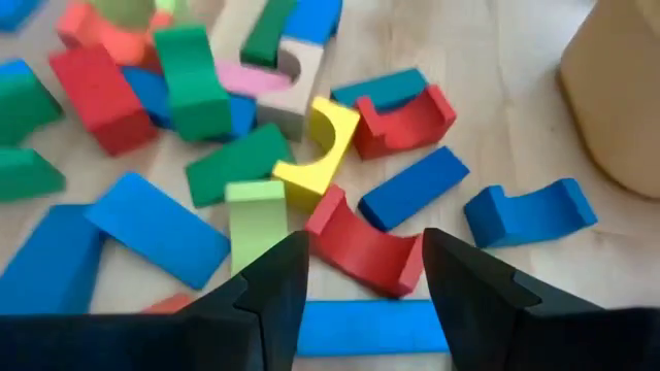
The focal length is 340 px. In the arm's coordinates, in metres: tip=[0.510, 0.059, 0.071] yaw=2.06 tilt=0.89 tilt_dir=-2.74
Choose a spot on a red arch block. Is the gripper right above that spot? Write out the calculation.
Red arch block: pixel (376, 257)
Spot straight below the gripper: (336, 294)
Gap right in the image ≈ 0.021 m
Gap up in the image ≈ 0.018 m
Image right, in the arm's axes = (cos(yaw), sin(yaw)) = (cos(2.06), sin(2.06)) = (-0.470, 0.883)
Image up, in the arm's axes = (-sin(yaw), cos(yaw)) = (-0.883, -0.470)
Move = gap right · image right + gap up · image up = 0.021 · (-0.470, 0.883) + 0.018 · (-0.883, -0.470) = (-0.026, 0.010) m
New position = tip + move = (0.510, 0.059) + (-0.026, 0.010) = (0.484, 0.069) m
Length of the move = √((-0.026)² + 0.010²) = 0.028 m
Lined up (within 0.02 m)? 0.028 ≥ 0.02, so no
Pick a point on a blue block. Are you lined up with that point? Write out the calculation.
Blue block: pixel (140, 216)
Spot straight below the gripper: (336, 294)
Gap right in the image ≈ -0.098 m
Gap up in the image ≈ 0.028 m
Image right, in the arm's axes = (cos(yaw), sin(yaw)) = (cos(2.06), sin(2.06)) = (-0.470, 0.883)
Image up, in the arm's axes = (-sin(yaw), cos(yaw)) = (-0.883, -0.470)
Move = gap right · image right + gap up · image up = -0.098 · (-0.470, 0.883) + 0.028 · (-0.883, -0.470) = (0.021, -0.100) m
New position = tip + move = (0.510, 0.059) + (0.021, -0.100) = (0.531, -0.041) m
Length of the move = √(0.021² + (-0.100)²) = 0.102 m
Lined up (within 0.02 m)? 0.102 ≥ 0.02, so no
